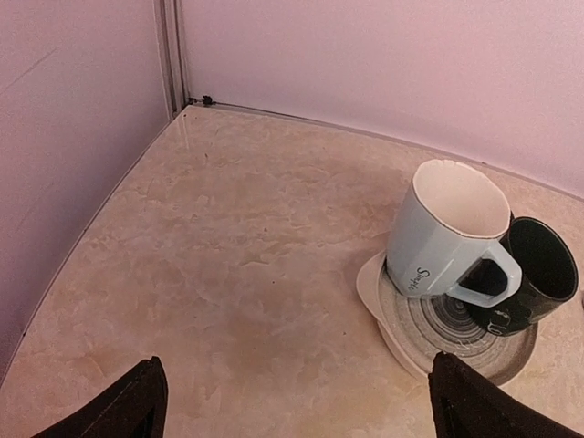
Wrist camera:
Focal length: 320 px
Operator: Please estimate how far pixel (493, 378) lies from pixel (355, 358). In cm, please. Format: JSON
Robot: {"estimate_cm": 13.9}
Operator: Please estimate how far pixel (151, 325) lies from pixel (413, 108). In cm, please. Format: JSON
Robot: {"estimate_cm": 45.0}
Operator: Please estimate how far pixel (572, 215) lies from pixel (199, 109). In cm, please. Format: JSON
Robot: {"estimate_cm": 64.9}
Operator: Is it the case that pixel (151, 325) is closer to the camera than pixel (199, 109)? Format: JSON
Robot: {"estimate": true}
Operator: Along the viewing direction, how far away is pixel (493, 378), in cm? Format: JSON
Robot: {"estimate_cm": 23.6}
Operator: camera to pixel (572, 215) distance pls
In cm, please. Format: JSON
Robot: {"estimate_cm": 39.9}
